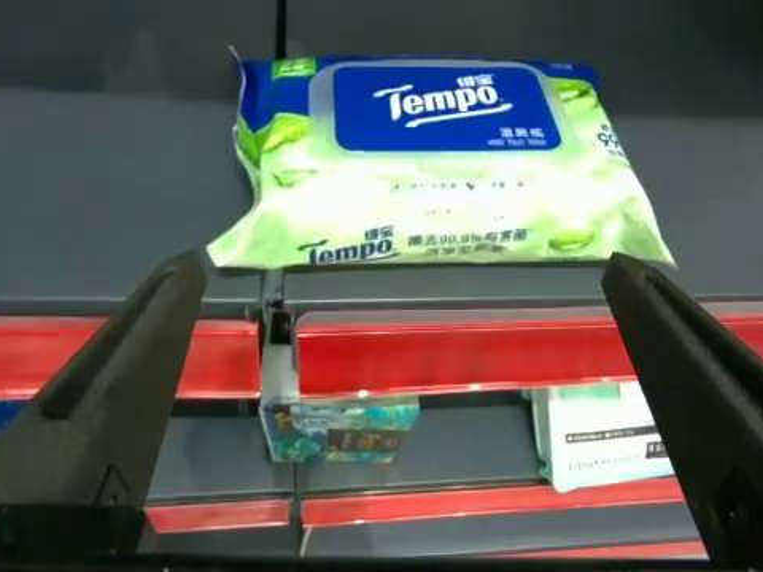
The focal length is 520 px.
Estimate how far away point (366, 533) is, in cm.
60.9
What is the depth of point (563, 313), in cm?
23.9
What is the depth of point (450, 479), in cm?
59.7
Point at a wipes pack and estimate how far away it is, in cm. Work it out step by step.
Position in the image: (425, 161)
Edges: (244, 163), (625, 157)
Span in the image = √((625 - 244)² + (163 - 157)²) = 381 px
Physical span ≈ 16.7 cm
Distance = focal length × physical span / span in the image = 520 × 16.7 / 381 = 22.8 cm
